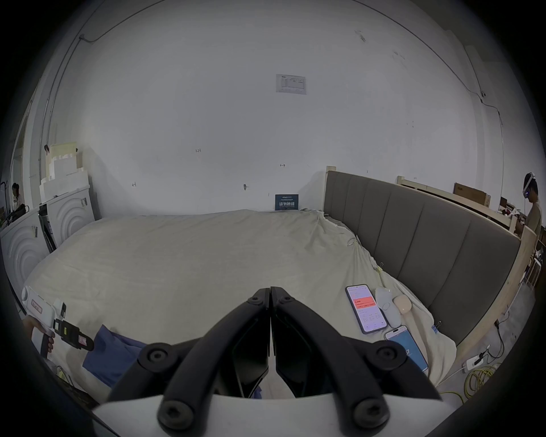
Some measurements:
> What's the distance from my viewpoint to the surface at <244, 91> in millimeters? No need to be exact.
904
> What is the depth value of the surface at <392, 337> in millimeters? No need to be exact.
251
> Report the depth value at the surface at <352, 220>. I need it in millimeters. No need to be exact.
744
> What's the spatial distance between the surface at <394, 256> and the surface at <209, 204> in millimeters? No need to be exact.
1177
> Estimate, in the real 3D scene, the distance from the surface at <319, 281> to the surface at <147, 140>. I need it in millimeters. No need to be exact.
1470
